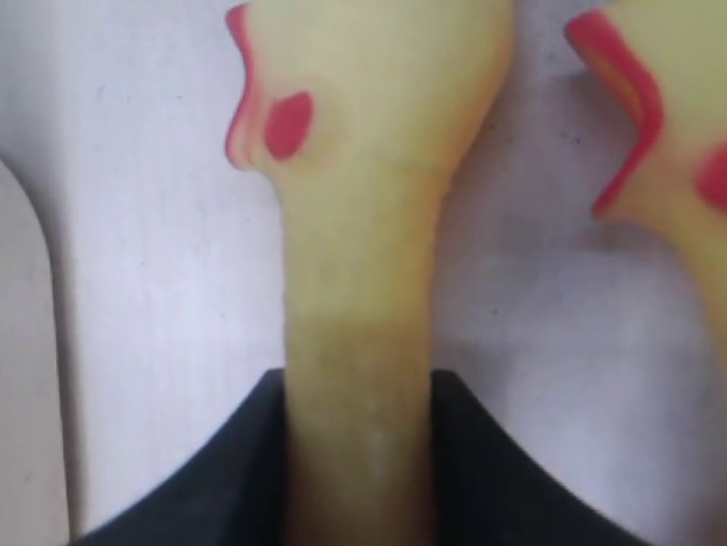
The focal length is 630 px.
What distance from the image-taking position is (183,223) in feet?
0.51

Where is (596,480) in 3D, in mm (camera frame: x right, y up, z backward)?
(45, -40, -126)

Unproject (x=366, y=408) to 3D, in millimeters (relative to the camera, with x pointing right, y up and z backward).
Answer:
(0, -19, -90)

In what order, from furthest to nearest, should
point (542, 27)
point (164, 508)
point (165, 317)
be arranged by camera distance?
point (165, 317)
point (542, 27)
point (164, 508)

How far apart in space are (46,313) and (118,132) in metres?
0.05

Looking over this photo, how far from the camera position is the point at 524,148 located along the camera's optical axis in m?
0.13

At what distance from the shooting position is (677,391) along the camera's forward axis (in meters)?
0.12

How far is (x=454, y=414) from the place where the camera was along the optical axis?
98mm

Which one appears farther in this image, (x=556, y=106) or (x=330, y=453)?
(x=556, y=106)

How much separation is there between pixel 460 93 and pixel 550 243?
4.6 cm

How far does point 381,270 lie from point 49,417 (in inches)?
4.59

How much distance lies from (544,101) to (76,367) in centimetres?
13.5

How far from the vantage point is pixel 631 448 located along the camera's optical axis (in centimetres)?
12.4

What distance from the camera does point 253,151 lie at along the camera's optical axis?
0.10m

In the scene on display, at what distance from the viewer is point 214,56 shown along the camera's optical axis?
0.15 m

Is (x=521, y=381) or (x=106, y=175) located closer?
(x=521, y=381)

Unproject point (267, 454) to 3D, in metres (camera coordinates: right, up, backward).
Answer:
(-0.013, -0.025, -0.088)

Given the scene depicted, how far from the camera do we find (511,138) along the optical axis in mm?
127

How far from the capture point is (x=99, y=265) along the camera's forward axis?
0.540 feet

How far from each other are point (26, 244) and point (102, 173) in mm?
26

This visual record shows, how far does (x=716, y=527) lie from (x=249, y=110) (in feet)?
0.37

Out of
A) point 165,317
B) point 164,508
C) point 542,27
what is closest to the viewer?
point 164,508

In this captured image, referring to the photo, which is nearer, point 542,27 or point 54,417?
point 542,27
